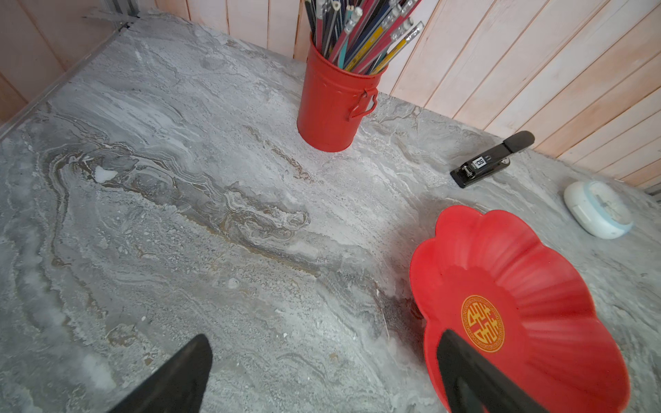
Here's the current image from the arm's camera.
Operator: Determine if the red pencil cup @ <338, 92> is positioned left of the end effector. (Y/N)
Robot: N
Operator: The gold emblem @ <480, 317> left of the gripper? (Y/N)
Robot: N
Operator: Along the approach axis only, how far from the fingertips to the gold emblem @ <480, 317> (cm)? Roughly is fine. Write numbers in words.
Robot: thirteen centimetres
